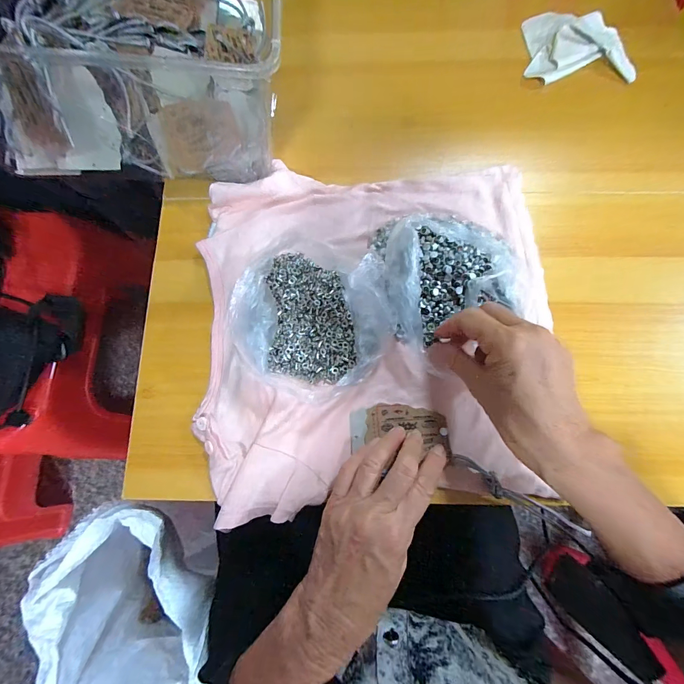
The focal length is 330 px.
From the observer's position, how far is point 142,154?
0.335m

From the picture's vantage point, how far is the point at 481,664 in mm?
249

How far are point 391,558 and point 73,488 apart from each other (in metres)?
0.886

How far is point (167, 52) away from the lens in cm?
34.4

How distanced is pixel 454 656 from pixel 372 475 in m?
0.147

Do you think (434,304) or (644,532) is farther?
(434,304)

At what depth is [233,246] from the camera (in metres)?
0.334

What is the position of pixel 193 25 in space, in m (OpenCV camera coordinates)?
(-0.160, -0.342, 0.359)

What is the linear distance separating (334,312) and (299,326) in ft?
0.116

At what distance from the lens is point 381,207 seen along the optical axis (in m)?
0.340

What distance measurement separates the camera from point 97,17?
1.081ft

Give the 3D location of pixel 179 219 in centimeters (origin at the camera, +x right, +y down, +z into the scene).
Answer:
(-16.8, -12.7, 34.4)

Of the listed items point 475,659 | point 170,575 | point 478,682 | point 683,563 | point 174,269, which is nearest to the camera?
point 683,563

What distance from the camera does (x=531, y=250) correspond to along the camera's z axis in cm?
32.6

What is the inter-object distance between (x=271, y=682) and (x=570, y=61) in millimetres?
627

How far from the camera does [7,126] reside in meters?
0.305

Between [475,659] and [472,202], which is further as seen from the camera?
[472,202]

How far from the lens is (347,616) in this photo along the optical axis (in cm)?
21.5

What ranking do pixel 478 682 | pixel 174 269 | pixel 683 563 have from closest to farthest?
1. pixel 683 563
2. pixel 478 682
3. pixel 174 269

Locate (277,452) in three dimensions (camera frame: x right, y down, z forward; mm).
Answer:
(-57, 97, 292)

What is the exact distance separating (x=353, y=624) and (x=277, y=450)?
13.2 centimetres

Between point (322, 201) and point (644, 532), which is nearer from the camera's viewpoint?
point (644, 532)

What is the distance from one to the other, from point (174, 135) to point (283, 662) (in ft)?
1.423
